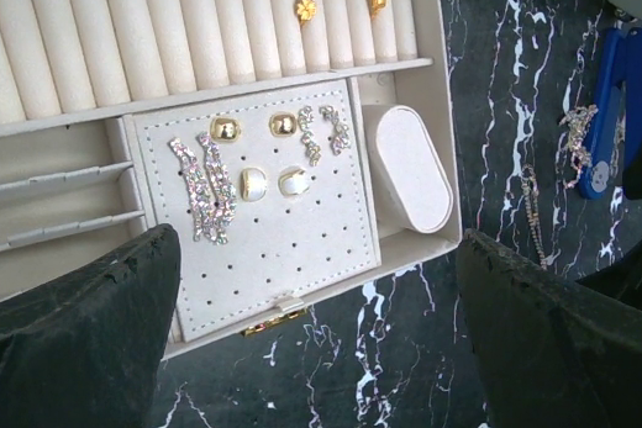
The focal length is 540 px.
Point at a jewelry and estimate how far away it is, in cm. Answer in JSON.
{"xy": [340, 139], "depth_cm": 25.6}
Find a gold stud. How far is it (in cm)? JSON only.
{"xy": [224, 125], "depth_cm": 22.6}
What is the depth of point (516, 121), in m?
0.429
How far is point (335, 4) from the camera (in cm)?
25.6
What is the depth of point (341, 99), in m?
0.256
